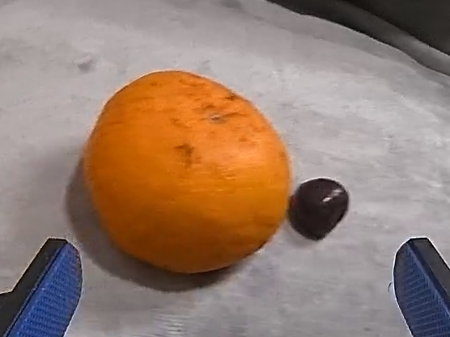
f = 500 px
Because of the small dark fruit at <317, 207>, which side of the frame is the risky lane, left or right?
=> Right.
If a crop mistakenly cut the small dark fruit at <317, 207> out of the photo, which half was removed, right or left?
=> Right.
